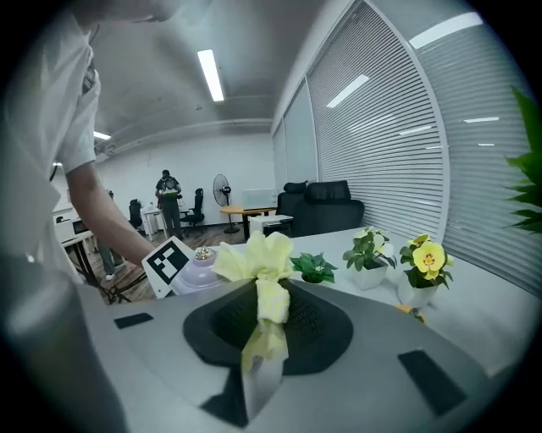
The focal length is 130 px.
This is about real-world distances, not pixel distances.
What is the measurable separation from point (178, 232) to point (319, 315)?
3.226 metres

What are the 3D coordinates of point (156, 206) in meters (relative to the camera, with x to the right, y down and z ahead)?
(-3.236, -0.215, 2.959)

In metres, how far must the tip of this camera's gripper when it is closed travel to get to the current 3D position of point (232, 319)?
0.046

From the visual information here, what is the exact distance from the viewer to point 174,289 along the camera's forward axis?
0.091 m

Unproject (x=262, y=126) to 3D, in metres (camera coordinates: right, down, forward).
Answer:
(-0.182, -2.393, 3.060)

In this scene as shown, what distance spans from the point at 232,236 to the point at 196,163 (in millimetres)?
2189

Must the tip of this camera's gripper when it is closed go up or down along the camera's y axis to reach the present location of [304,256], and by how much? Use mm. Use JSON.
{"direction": "down", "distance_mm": 47}

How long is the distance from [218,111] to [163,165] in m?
2.072

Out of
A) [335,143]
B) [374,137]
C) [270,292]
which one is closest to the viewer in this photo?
[270,292]

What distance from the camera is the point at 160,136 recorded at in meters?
2.540

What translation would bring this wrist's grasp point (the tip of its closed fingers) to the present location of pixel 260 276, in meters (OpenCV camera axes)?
(0.000, -0.001, -0.006)

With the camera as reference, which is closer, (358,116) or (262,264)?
(262,264)

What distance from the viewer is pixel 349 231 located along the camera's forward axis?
63.5 centimetres

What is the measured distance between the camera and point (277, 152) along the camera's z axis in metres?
2.877

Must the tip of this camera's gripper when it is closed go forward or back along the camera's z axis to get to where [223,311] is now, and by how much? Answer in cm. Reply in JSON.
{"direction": "back", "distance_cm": 4.7}

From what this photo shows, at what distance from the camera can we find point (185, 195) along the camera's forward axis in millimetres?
3100

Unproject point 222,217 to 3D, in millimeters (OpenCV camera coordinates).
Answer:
(-1281, 98, 3386)

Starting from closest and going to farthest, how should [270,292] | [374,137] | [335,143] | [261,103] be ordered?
[270,292]
[374,137]
[335,143]
[261,103]

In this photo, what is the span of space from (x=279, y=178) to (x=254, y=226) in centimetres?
197.2

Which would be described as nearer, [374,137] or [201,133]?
[374,137]

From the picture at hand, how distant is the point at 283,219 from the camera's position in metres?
1.122

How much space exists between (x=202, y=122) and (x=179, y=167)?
1.347m

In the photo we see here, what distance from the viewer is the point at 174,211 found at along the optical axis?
2397 millimetres

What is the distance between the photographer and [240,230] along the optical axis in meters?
3.099

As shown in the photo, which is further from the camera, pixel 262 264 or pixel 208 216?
pixel 208 216

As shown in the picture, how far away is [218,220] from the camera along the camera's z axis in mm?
3380

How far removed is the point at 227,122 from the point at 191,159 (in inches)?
53.23
